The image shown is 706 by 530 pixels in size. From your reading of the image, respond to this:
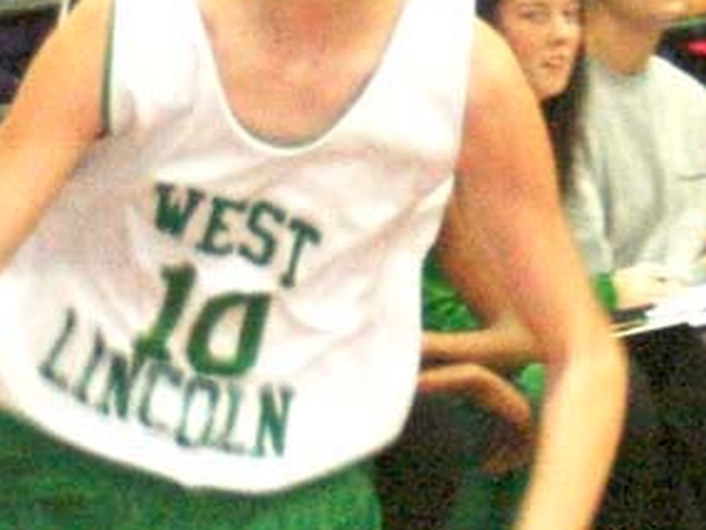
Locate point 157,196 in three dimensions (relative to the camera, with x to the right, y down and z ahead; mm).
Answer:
(-194, -68, 5668)

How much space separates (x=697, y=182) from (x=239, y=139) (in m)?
4.27

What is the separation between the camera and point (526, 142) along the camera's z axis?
5.72m

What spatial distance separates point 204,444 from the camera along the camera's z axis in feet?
18.8

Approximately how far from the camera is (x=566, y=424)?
18.2 feet

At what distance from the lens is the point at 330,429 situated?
5.82m

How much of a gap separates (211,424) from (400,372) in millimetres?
277

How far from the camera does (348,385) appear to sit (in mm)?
5845

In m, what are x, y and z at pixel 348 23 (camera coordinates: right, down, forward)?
(0.00, -0.24, 5.66)

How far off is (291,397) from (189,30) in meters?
0.43

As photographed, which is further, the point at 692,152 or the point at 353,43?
the point at 692,152

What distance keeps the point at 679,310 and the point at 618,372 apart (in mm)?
3707

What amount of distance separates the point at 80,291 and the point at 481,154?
433 mm

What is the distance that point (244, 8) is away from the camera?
222 inches

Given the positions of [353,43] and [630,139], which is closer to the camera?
[353,43]

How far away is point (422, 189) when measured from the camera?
577cm

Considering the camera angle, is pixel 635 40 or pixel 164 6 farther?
pixel 635 40

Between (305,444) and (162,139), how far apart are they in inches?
15.0

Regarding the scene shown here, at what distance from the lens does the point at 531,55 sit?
9.40 metres

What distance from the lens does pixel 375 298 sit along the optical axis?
19.3 feet

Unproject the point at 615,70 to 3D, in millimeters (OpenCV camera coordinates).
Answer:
(459, -340, 9976)
